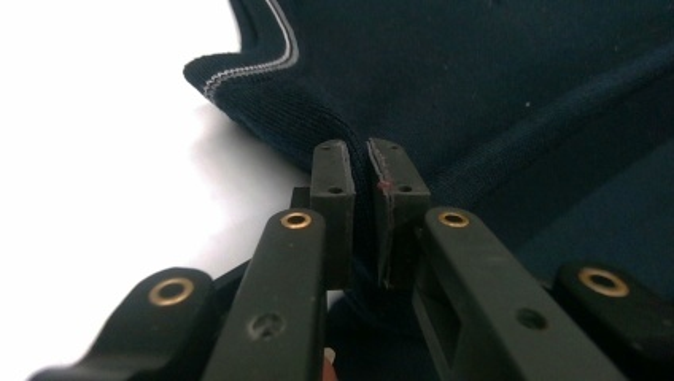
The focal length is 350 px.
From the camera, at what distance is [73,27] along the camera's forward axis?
0.20 meters

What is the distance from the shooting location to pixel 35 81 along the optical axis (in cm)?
17.8

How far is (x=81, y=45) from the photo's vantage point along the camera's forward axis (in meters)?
0.20

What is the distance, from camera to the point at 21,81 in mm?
177

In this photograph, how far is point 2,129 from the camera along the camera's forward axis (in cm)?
16.0
